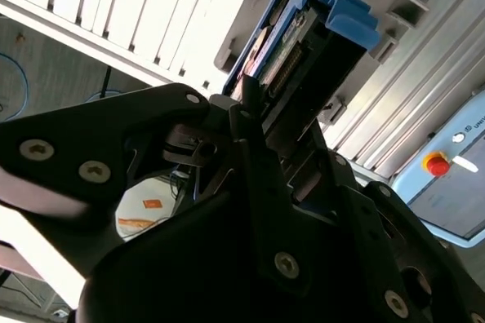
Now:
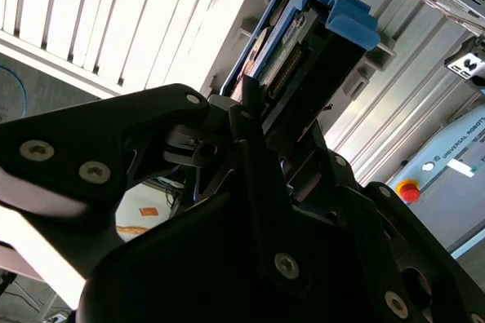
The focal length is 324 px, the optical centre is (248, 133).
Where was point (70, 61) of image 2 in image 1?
[78, 24]
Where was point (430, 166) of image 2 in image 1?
[460, 137]
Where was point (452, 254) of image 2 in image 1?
[478, 236]
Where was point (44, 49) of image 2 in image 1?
[51, 11]
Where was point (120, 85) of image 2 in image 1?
[131, 51]
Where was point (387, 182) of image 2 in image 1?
[411, 157]
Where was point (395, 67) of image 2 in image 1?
[426, 28]
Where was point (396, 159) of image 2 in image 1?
[421, 133]
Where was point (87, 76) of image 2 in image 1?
[96, 41]
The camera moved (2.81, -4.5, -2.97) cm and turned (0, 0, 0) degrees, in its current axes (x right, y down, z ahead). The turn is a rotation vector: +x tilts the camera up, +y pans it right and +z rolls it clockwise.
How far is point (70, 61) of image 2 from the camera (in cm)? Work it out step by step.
Match in image 1: (78, 24)
Lens distortion: small
With the camera's turn undone = (78, 24) rotated by (0, 0, 0) degrees = (78, 24)
Shift in y = 24 - 61 = -37 px
Pixels from centre = 24 - 133 = -109 px
Depth = (focal length * move down - pixels from centre * move ahead) / shift = (324 * (-4.5) - (-109) * (-2.97)) / (-37) = (-1458 - 323.73) / (-37) = -1781.73 / (-37) = 48.2 cm
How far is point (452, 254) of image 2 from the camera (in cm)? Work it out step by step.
Match in image 1: (478, 236)
Lens distortion: small
With the camera's turn undone = (478, 236) rotated by (0, 0, 0) degrees = (478, 236)
Shift in x = 478 - 452 = 26 px
Pixels from centre = 478 - 248 = 230 px
Depth = (focal length * move right - pixels from centre * move ahead) / shift = (324 * 2.81 - 230 * (-2.97)) / 26 = (910.44 - (-683.1)) / 26 = 1593.54 / 26 = 61.3 cm
